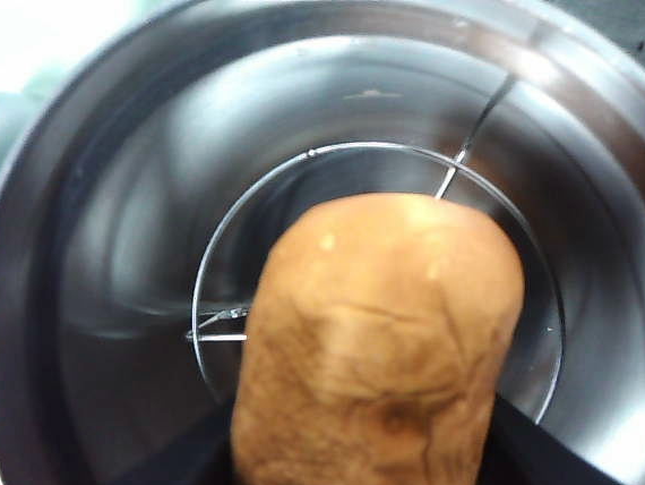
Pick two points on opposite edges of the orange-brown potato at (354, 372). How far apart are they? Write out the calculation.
Actual size ≈ 4.5 cm
Endpoints: (242, 356), (494, 393)
Size in pixels = sqrt((494 - 242)^2 + (393 - 356)^2) = 255 px
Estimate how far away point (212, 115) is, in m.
0.130
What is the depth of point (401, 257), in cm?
8.1
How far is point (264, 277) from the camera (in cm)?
9.3
